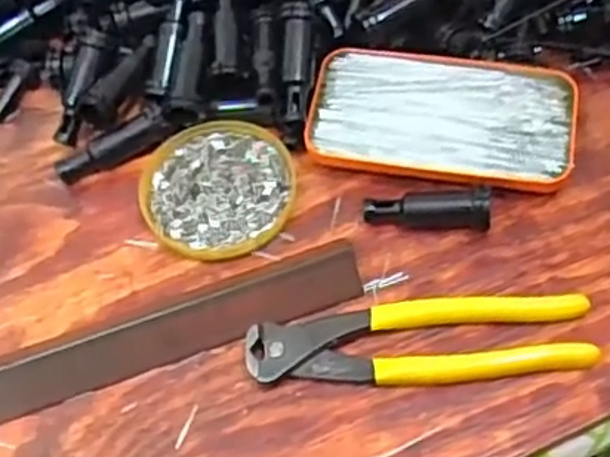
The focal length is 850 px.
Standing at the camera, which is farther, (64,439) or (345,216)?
(345,216)

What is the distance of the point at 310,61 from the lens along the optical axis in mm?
473

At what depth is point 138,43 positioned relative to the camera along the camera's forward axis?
512 mm

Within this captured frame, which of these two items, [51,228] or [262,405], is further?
[51,228]

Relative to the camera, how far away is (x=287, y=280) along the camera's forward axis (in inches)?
16.84

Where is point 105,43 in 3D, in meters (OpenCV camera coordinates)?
(-0.115, -0.108, 0.498)

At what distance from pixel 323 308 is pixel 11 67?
24.6 cm

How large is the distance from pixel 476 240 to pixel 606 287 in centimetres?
7.0

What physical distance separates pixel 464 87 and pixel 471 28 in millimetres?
41

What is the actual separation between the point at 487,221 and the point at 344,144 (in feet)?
0.294

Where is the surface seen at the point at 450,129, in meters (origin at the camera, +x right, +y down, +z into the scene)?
(0.080, -0.054, 0.462)

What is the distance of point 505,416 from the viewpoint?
1.294ft

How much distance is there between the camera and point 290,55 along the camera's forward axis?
468mm

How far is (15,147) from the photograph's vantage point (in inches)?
19.94

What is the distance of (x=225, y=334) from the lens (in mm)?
422

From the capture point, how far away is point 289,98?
1.517 feet

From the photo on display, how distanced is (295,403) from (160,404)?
0.217 ft

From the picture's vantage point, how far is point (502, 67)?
48.0cm

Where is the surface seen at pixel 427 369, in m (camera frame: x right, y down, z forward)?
(0.059, 0.067, 0.404)

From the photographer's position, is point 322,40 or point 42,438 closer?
point 42,438

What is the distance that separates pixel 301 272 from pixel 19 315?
0.149 m
